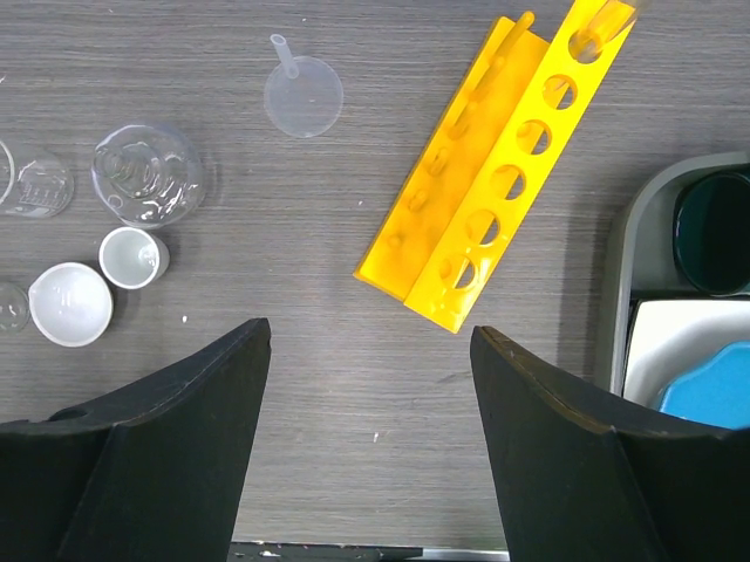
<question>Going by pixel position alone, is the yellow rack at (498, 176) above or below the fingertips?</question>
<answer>above</answer>
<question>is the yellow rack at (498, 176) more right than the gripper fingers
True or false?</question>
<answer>true</answer>
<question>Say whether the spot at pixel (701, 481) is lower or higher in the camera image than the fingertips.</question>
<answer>lower</answer>
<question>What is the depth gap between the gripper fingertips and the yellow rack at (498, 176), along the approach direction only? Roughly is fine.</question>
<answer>15 centimetres</answer>
